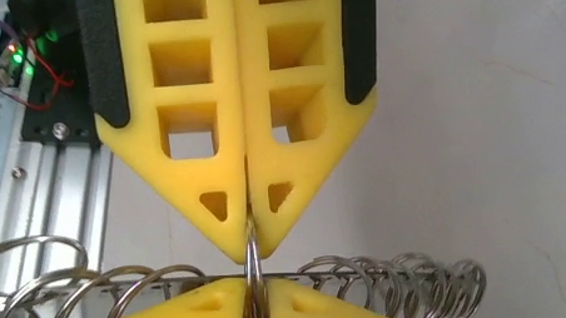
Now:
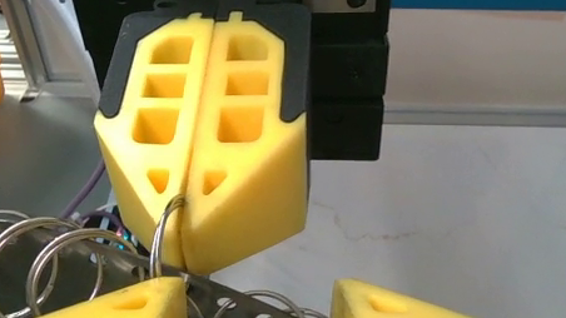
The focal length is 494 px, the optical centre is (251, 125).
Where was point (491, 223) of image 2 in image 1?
[416, 52]
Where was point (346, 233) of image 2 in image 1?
hidden
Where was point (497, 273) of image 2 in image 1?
[412, 102]
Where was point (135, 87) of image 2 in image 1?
moved
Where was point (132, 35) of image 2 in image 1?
moved
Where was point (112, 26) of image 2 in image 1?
moved
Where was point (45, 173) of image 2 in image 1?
out of view
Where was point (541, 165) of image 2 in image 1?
out of view
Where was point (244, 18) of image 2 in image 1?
moved
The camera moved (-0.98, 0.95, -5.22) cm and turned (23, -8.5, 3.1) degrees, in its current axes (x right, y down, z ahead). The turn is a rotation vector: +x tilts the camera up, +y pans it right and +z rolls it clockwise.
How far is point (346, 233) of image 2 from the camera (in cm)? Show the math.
In image 1: hidden, so can't triangulate
Depth by eye ≈ 55.4 cm
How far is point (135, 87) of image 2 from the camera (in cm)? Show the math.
In image 1: it moved, so can't triangulate
Depth by eye ≈ 12.0 cm
